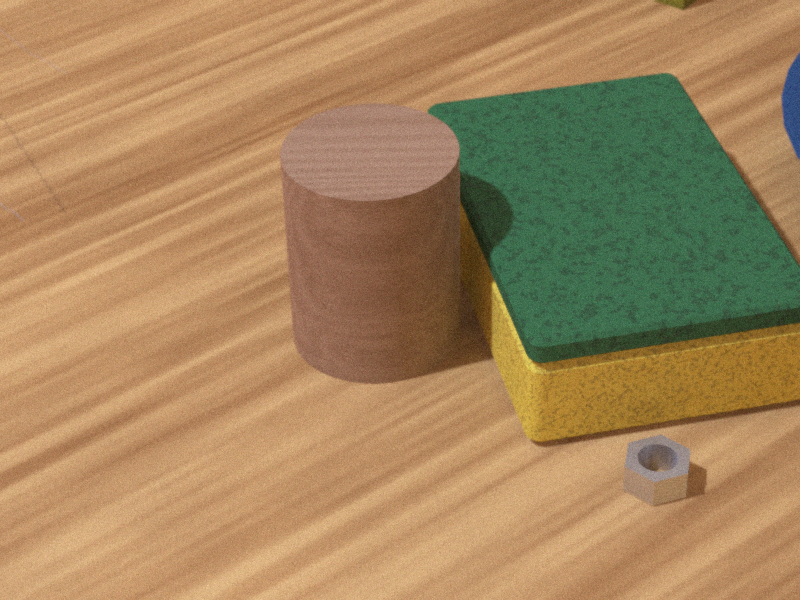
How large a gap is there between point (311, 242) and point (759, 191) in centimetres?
13.2

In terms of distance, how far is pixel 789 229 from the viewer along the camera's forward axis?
472 mm

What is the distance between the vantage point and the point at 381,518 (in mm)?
394

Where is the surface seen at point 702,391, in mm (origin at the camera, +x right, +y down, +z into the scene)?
(64, 19, 410)

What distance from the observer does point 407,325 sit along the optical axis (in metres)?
0.421

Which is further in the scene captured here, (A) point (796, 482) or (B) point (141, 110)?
(B) point (141, 110)

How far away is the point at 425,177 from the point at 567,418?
5.9cm

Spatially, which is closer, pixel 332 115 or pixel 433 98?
pixel 332 115

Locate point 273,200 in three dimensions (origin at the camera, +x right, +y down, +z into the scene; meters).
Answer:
(-0.032, -0.025, 0.487)

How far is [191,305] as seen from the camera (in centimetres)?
45.3

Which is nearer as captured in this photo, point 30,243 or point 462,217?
point 462,217

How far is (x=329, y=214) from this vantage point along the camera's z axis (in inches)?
15.89

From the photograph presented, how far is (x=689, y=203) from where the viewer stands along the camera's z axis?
16.99 inches

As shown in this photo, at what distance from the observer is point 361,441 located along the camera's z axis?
1.356ft

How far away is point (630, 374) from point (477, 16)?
0.187 metres

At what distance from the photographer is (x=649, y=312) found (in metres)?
0.400

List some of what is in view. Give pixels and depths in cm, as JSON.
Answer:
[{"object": "nut", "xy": [661, 459], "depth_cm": 40.2}, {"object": "sponge", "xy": [619, 259], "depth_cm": 41.5}]

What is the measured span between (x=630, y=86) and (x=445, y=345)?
0.087 metres
